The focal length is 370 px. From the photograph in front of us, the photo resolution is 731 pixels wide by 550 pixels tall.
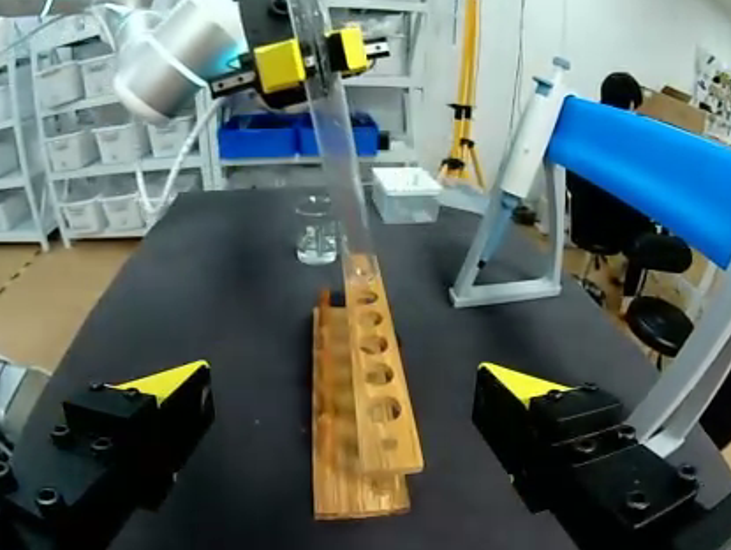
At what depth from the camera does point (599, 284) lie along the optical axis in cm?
190.7

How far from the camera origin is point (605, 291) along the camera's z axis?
1834mm

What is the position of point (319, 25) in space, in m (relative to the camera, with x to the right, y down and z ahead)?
(-0.023, -0.129, 0.161)

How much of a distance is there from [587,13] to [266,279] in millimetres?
3154

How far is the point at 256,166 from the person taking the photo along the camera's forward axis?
2147mm

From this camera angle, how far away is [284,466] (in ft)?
0.879

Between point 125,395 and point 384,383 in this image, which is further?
point 384,383

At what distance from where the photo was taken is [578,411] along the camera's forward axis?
7.3 cm

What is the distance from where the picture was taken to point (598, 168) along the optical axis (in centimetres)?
25.4

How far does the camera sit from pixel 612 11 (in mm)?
1972

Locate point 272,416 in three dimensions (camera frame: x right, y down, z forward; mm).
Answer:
(-81, 128, 309)

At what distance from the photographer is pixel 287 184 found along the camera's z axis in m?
2.200

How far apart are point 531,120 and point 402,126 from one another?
7.306ft

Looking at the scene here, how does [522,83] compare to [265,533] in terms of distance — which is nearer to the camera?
[265,533]

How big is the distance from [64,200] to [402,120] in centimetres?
237.7

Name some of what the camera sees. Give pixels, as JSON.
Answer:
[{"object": "beaker", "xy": [316, 231]}]

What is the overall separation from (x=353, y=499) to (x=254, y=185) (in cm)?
219.6

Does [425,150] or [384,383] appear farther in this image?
[425,150]
